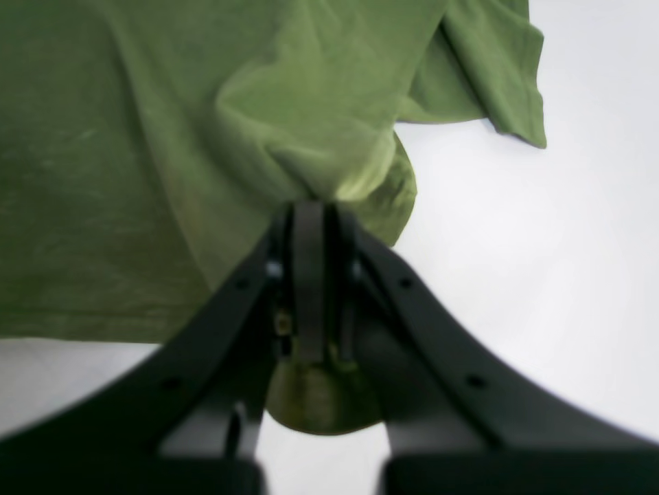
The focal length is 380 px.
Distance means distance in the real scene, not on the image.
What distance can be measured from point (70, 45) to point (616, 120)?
1.248ft

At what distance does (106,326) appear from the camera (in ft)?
0.651

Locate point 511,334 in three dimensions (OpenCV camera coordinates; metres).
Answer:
(0.105, 0.050, 0.220)

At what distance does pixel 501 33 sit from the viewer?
0.945ft

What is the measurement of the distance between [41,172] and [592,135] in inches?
14.13

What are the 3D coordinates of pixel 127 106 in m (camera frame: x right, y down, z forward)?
(-0.121, -0.084, 0.223)

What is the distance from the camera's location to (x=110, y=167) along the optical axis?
21.8 centimetres

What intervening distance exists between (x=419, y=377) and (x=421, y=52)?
268mm

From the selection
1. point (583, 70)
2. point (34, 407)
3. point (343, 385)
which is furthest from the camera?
point (583, 70)

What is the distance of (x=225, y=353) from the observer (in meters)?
0.064

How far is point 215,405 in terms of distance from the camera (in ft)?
0.200

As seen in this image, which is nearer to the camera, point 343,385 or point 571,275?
point 343,385

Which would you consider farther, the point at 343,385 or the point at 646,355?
the point at 646,355

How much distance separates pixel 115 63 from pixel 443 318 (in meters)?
0.255

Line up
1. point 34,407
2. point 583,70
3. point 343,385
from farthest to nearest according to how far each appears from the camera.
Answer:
1. point 583,70
2. point 34,407
3. point 343,385

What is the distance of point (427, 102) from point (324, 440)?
0.226 metres

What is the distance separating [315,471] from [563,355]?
0.155m

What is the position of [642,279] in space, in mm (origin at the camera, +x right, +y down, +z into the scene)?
(197, 20, 238)

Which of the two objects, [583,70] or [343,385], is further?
[583,70]

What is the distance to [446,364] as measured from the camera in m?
0.061

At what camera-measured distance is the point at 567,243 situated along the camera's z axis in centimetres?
24.1

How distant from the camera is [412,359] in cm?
6.7

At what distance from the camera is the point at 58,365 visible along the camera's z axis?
0.192 meters
